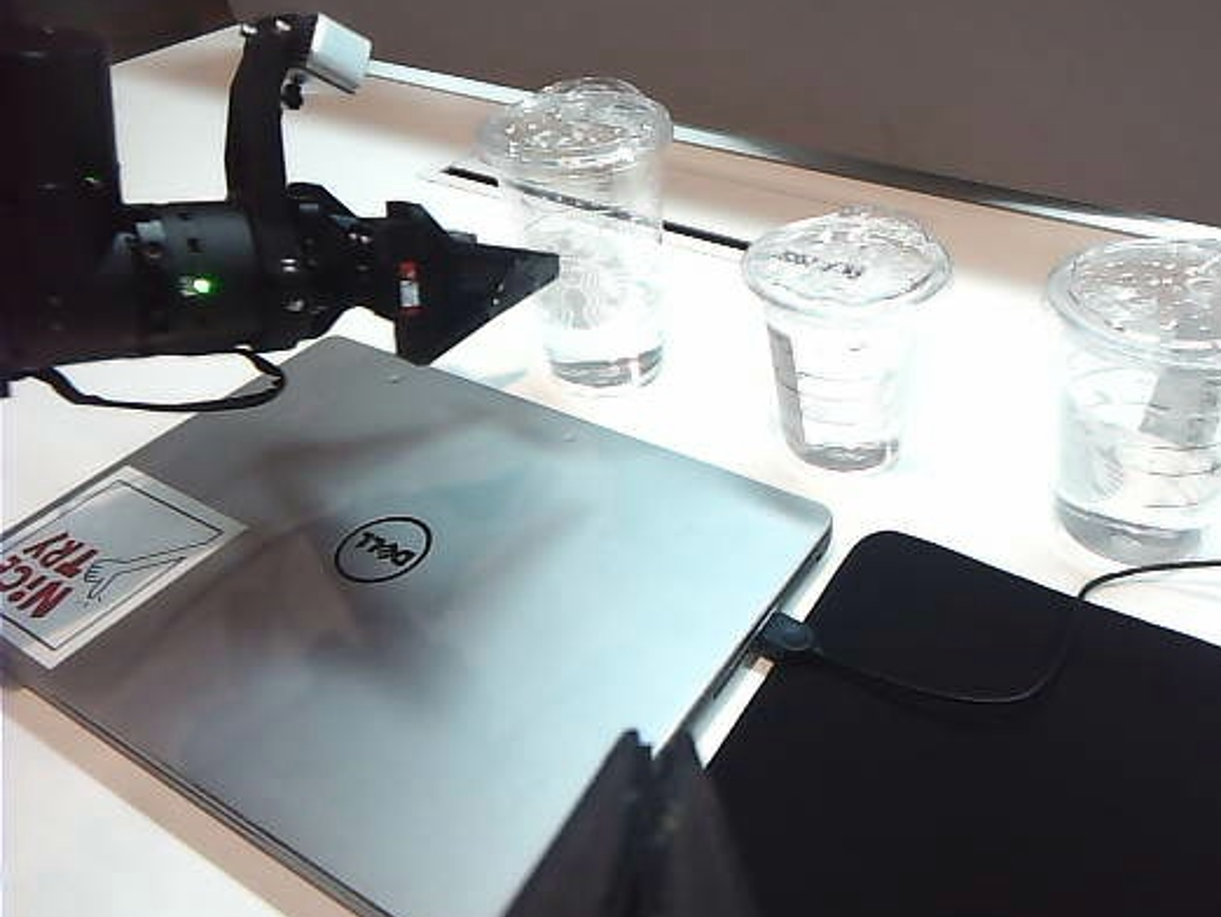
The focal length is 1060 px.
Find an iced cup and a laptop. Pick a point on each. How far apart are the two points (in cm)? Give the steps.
Iced cup: at (578, 150), depth ≈ 50.2 cm
Laptop: at (377, 607), depth ≈ 43.0 cm
Offset across the image ≈ 21.0 cm
Depth offset = 50.2 − 43.0 = 7.2 cm
Total distance = √(offset across the image² + depth offset²) = √(21.0² + 7.2²) = 22.2 cm
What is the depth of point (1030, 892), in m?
0.34
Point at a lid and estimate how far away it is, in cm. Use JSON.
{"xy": [1198, 302], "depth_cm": 41.6}
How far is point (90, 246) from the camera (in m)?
0.35
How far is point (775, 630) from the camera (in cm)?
42.4
